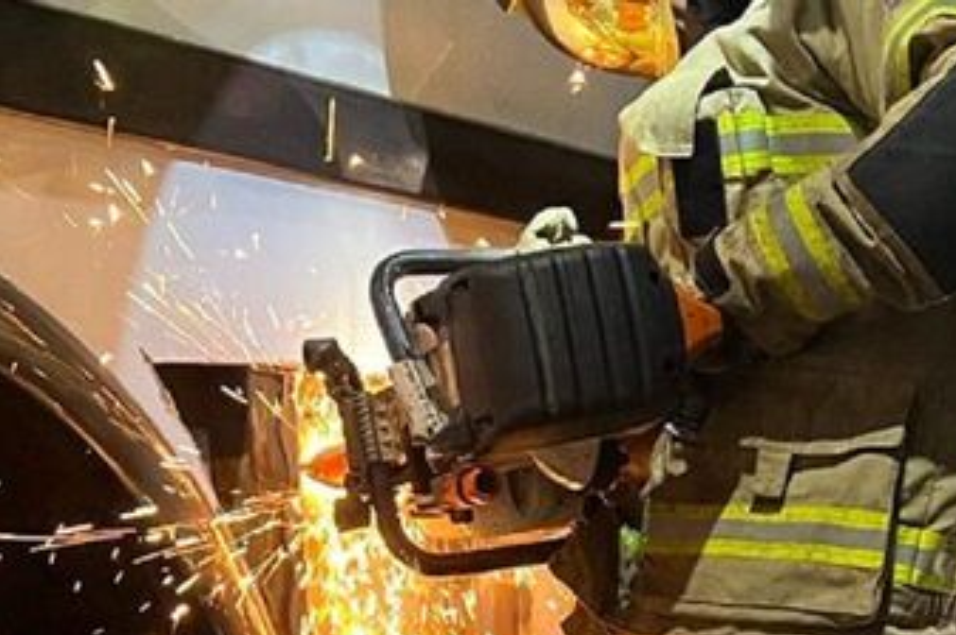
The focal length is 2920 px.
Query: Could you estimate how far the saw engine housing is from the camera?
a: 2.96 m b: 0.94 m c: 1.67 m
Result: a
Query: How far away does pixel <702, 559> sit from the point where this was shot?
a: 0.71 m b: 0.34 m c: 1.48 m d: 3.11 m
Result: d
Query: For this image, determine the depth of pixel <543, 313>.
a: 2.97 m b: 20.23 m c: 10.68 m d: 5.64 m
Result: a
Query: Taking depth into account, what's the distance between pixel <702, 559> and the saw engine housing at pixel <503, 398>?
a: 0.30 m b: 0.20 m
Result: a
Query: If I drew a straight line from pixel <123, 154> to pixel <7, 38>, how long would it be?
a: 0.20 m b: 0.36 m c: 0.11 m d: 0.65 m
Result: a
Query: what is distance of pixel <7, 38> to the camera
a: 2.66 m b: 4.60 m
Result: a
